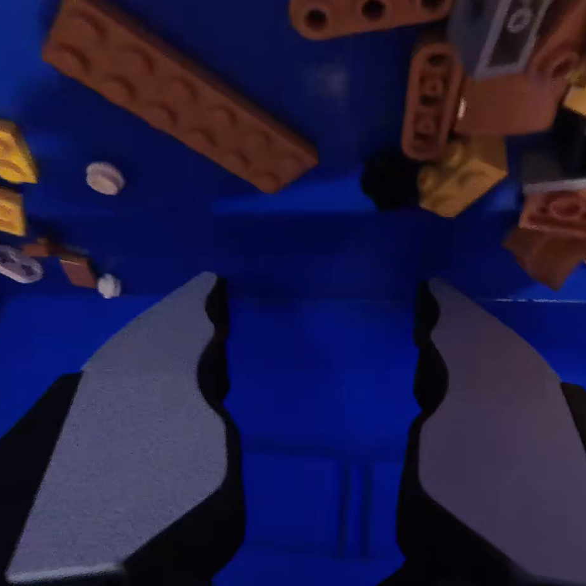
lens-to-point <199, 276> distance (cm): 12.5
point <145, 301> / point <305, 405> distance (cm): 6.5
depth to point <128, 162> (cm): 11.8
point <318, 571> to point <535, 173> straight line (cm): 11.2
